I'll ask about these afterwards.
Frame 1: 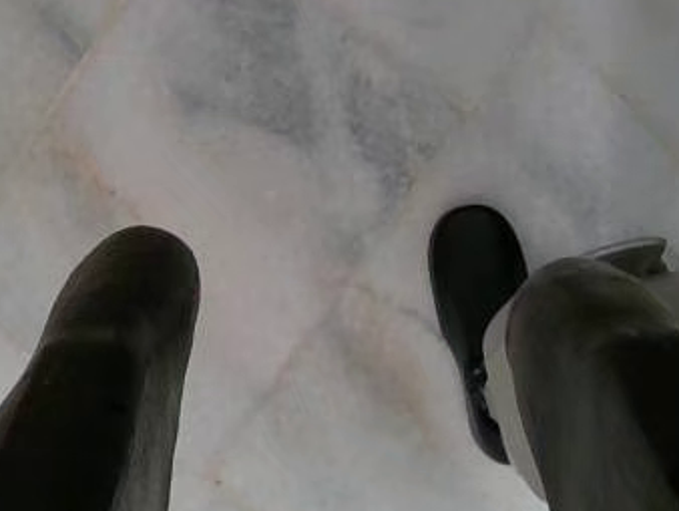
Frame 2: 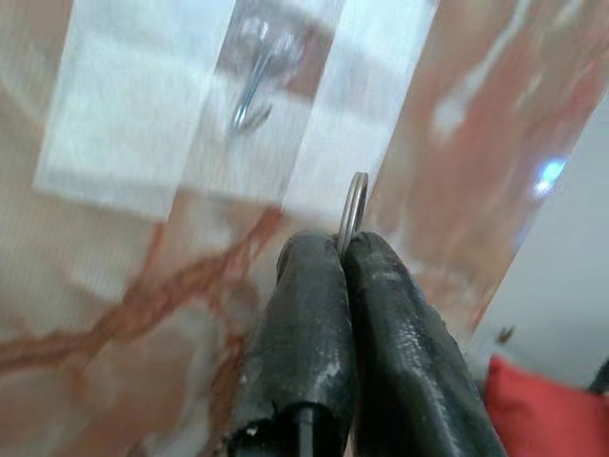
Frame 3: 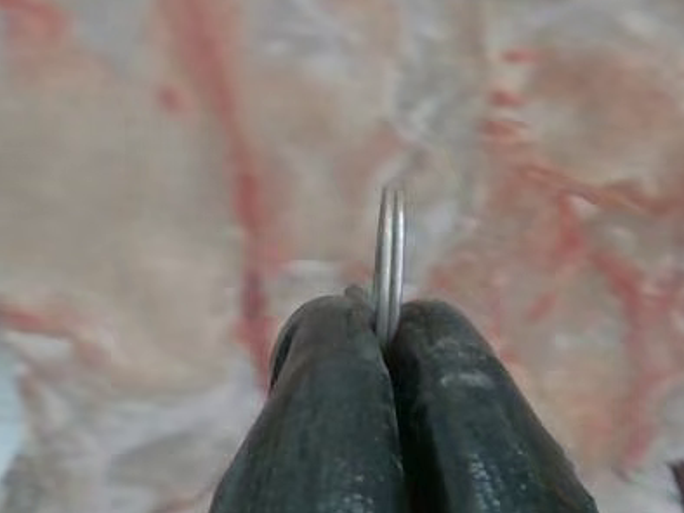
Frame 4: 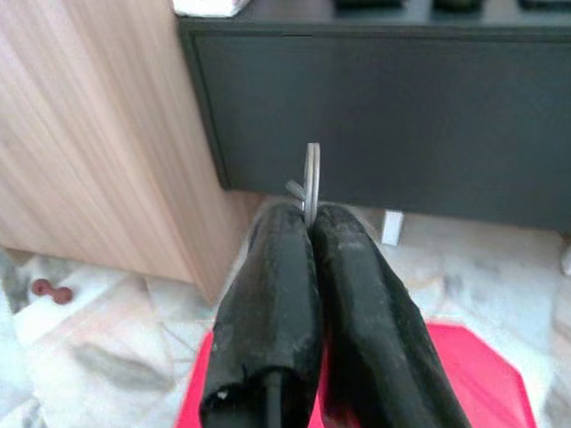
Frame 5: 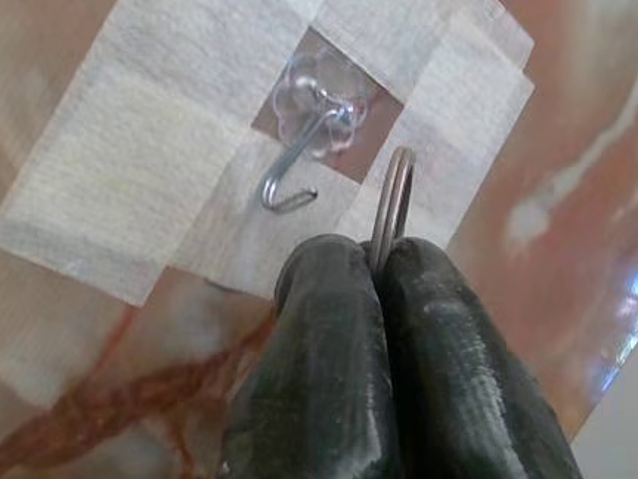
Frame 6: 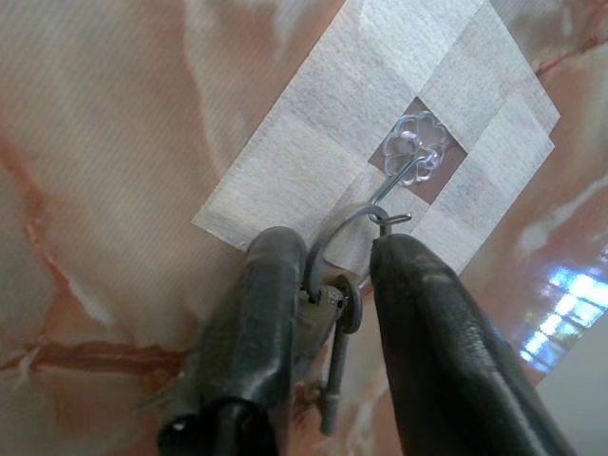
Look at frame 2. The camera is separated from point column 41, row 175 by 9 cm.
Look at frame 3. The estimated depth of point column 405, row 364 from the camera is 8 cm.
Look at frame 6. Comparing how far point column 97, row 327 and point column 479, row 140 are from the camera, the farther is point column 479, row 140.
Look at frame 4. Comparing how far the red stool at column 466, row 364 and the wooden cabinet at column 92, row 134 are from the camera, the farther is the wooden cabinet.
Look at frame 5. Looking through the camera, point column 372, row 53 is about 13 cm away.
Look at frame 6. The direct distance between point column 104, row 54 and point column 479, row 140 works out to 11 cm.
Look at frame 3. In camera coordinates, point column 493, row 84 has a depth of 39 cm.
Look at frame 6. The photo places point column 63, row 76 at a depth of 8 cm.
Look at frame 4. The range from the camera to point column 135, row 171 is 55 cm.
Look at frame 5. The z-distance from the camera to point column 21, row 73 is 10 cm.
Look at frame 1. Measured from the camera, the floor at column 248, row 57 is 63 cm away.
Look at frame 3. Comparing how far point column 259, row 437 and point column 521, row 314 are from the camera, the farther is point column 521, row 314.
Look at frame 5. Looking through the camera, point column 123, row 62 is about 10 cm away.
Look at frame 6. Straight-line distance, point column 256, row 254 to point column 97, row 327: 5 cm.
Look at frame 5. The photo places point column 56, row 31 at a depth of 10 cm.
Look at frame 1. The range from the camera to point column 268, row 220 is 64 cm.
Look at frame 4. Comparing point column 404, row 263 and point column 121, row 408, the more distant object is point column 404, row 263.
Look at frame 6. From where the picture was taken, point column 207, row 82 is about 9 cm away.
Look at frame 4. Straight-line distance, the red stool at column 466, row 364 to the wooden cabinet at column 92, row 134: 52 cm.
